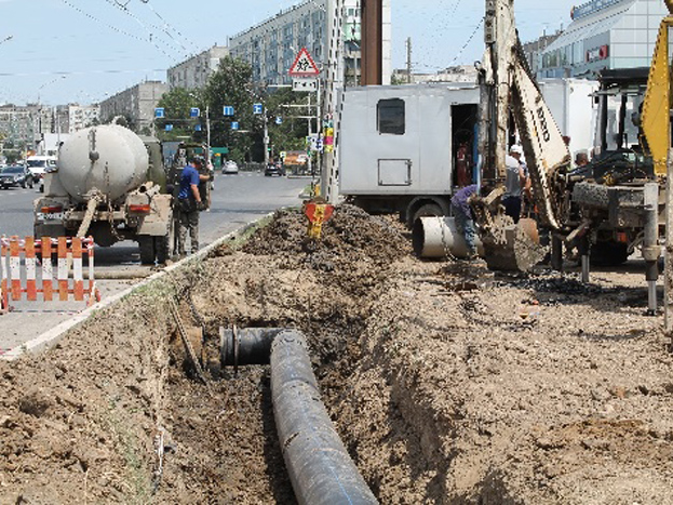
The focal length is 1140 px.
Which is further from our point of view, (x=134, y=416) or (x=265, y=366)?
(x=265, y=366)

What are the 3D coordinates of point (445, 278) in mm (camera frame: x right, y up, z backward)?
(1461, -347, -15279)

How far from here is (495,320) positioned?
11.3m

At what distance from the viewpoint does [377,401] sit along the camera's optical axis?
10199mm

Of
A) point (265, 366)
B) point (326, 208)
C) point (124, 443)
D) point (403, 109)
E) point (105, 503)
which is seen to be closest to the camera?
point (105, 503)

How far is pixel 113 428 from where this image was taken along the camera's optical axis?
8.10m

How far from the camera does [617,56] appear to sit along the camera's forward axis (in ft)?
181

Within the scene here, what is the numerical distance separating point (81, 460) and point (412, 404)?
9.53 feet

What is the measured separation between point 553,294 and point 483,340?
3.54 m

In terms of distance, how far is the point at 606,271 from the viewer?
16124mm

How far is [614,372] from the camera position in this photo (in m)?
8.32

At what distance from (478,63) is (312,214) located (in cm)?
467

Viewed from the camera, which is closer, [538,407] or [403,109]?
[538,407]

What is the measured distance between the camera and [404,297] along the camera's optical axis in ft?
43.4

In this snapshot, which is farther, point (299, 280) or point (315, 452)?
point (299, 280)

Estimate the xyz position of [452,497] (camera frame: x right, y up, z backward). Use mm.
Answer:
(699, -1484, -6902)

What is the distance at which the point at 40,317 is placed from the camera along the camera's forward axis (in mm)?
12801

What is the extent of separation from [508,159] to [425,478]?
35.1 ft

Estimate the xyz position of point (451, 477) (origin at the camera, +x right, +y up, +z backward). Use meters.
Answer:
(0.71, -1.39, -7.03)

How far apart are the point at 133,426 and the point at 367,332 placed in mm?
4883

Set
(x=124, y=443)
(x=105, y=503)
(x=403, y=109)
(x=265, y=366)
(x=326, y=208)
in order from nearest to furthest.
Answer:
(x=105, y=503) < (x=124, y=443) < (x=265, y=366) < (x=326, y=208) < (x=403, y=109)

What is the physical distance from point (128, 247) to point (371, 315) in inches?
382

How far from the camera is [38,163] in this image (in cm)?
7118
